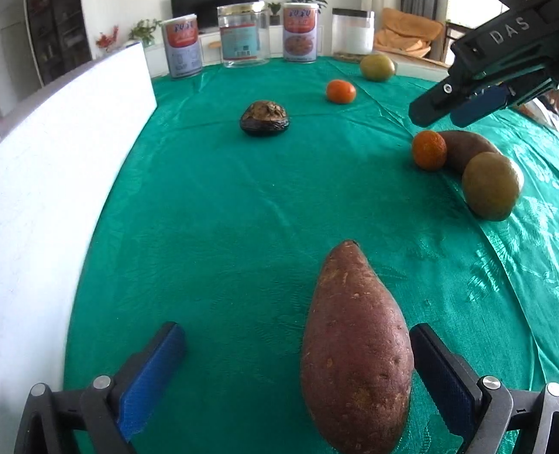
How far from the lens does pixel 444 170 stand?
0.19m

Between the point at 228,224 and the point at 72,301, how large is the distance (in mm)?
113

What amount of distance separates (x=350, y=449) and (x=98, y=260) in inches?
6.70

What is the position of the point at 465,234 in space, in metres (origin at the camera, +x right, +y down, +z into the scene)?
(0.121, 0.002, 0.143)

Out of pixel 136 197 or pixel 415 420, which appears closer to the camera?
pixel 415 420

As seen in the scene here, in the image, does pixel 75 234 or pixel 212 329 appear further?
pixel 75 234

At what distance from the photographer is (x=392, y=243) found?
14.1cm

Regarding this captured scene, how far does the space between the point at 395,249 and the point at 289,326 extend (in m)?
0.07

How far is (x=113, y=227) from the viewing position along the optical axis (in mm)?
162

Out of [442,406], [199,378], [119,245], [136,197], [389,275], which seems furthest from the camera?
[136,197]

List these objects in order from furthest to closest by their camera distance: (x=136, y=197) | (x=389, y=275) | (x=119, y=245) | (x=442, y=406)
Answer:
(x=136, y=197) → (x=119, y=245) → (x=389, y=275) → (x=442, y=406)

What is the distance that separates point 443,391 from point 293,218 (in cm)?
12.0

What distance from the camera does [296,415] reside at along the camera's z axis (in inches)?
3.40

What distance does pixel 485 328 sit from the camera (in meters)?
0.10

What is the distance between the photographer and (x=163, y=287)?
0.13 metres

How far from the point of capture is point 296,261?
0.448 ft

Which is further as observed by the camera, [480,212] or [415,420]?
[480,212]

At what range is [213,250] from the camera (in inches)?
5.68

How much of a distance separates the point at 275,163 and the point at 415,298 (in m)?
0.14

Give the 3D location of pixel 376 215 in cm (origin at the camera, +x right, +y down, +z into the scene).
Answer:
(6.0, -0.8, 15.6)

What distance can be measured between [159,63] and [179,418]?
595mm

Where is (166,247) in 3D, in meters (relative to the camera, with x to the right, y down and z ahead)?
(-0.067, 0.011, 0.147)

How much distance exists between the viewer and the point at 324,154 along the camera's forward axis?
0.664 ft
